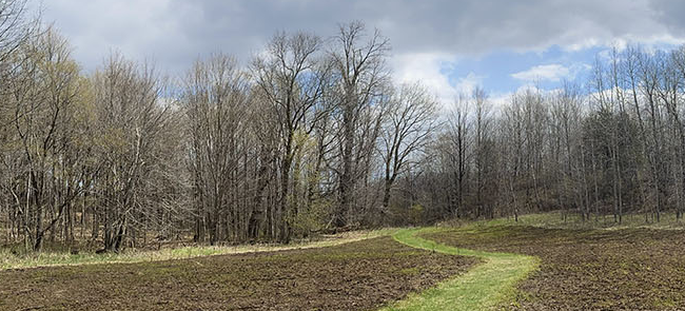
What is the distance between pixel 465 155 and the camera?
6414 cm

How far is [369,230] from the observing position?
48.2 metres

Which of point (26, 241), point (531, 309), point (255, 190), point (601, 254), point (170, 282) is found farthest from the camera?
point (255, 190)

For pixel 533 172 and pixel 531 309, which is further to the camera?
pixel 533 172

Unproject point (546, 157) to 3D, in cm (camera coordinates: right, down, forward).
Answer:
(2291, 36, 6161)

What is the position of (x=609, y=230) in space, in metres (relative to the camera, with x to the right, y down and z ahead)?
(16.91, 4.75, 34.30)

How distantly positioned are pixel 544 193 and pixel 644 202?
16702mm

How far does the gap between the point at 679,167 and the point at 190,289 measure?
124 feet

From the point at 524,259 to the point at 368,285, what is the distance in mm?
8411

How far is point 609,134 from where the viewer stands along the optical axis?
4873 centimetres

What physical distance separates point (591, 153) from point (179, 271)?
42.5 m

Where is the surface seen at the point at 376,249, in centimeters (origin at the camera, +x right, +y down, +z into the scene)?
(178, 449, 2673)

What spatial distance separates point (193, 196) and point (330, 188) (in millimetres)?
11985

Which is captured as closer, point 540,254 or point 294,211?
point 540,254

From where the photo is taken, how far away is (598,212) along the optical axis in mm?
44413

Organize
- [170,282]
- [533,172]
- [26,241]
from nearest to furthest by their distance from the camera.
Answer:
[170,282] < [26,241] < [533,172]

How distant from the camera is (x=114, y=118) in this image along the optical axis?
29733mm

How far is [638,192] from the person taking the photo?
50.2 metres

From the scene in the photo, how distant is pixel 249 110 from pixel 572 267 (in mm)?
28767

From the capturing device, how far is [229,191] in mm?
40008

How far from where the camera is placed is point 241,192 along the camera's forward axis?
40.6 metres

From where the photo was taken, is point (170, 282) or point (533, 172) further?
point (533, 172)

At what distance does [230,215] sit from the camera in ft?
135
